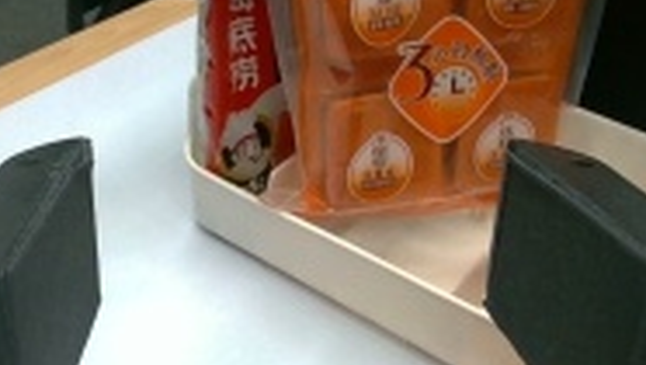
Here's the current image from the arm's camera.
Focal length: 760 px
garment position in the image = Not visible
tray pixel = (383, 283)
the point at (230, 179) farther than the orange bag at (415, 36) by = 58 mm
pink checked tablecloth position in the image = Not found
